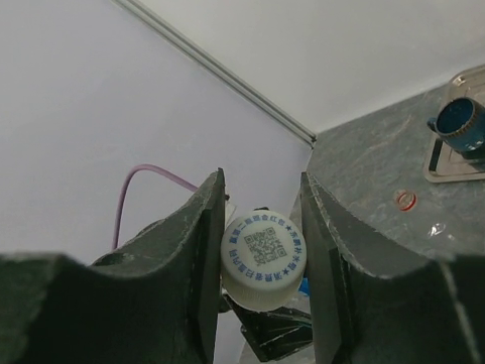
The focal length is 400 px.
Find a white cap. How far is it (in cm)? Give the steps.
Pixel: (263, 252)
Edge pixels: (263, 211), (263, 311)
Span in pixels = 311 - 211 = 100 px
Real span ≈ 2.8 cm
Distance from the camera = focal length × real span / span in pixels = 400 × 2.8 / 100 = 11.2 cm
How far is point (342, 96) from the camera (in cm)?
102.8
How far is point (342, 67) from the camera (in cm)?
94.4
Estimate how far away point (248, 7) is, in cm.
90.4
